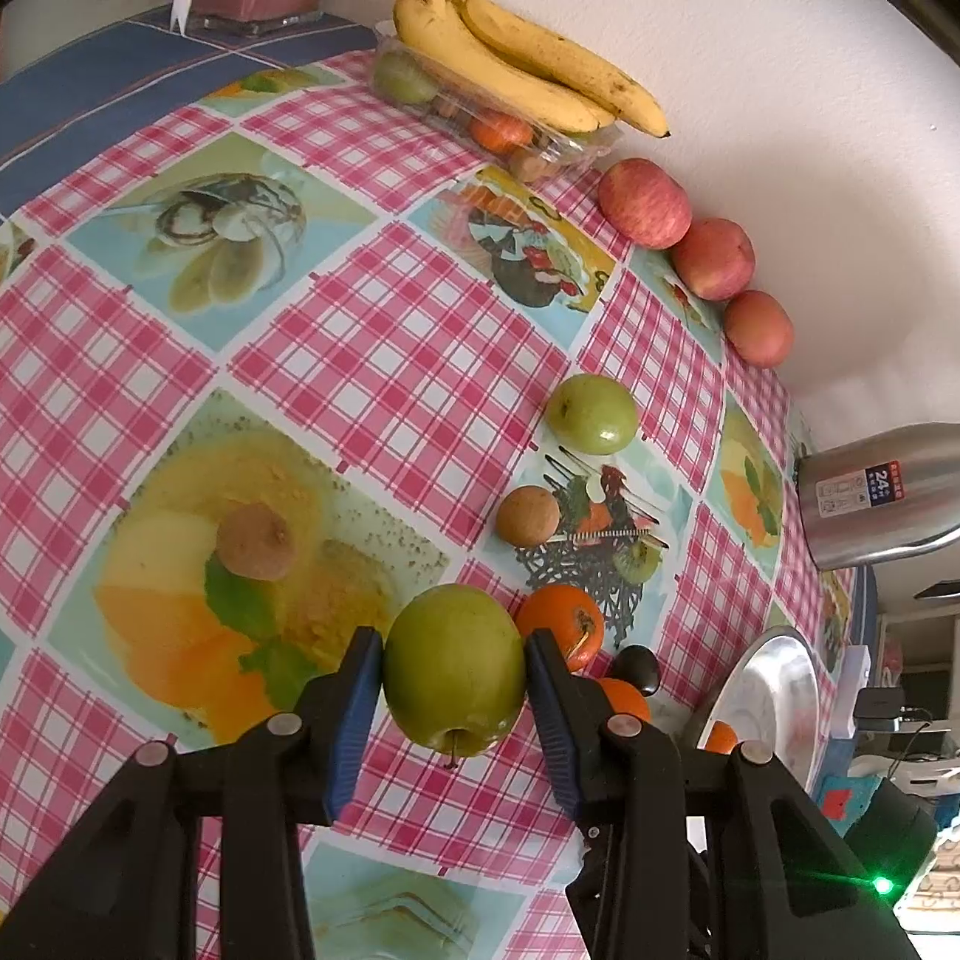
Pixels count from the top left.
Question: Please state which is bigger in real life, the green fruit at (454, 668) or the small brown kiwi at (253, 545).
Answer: The green fruit.

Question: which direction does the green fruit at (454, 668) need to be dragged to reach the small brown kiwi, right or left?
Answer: Left.

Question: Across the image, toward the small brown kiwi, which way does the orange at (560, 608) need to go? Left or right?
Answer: Left.

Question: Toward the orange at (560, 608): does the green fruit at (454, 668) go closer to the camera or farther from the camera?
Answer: Farther.

